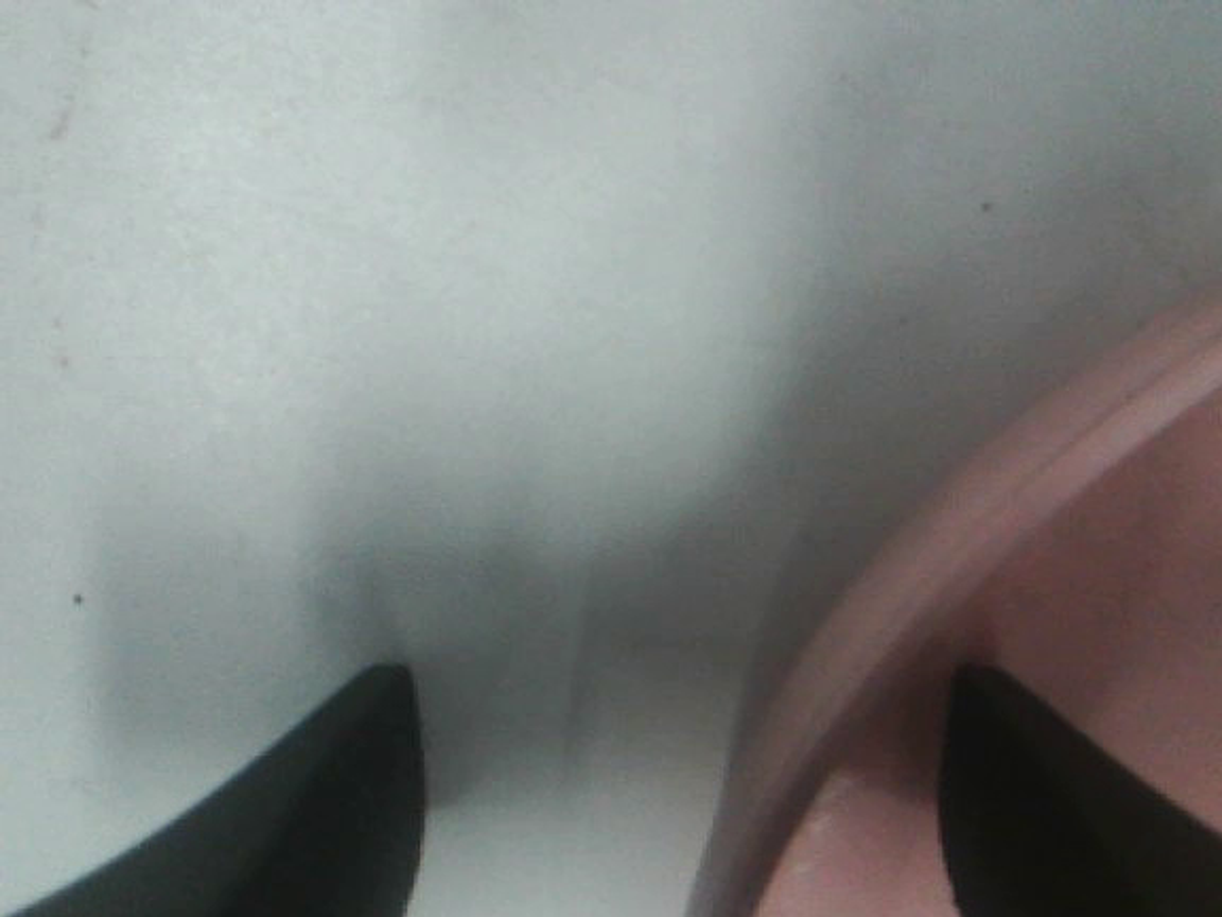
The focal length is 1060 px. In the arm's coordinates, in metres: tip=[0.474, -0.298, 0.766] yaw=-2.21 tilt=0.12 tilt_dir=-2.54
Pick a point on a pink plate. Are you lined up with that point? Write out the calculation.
Pink plate: at (1061, 425)
Spot straight below the gripper: (675, 721)
Offset right in the image ≈ 0.041 m
Offset up in the image ≈ 0.035 m
Image right, in the arm's axes = (cos(yaw), sin(yaw)) = (cos(-2.21), sin(-2.21)) = (-0.597, -0.803)
Image up, in the arm's axes = (-sin(yaw), cos(yaw)) = (0.803, -0.597)
Move = offset right · image right + offset up · image up = 0.041 · (-0.597, -0.803) + 0.035 · (0.803, -0.597) = (0.004, -0.054) m
Goal = tip + move = (0.474, -0.298) + (0.004, -0.054) = (0.478, -0.352) m
Length of the move = √(0.004² + (-0.054)²) = 0.054 m
Lined up (within 0.02 m)? 0.054 ≥ 0.02, so no
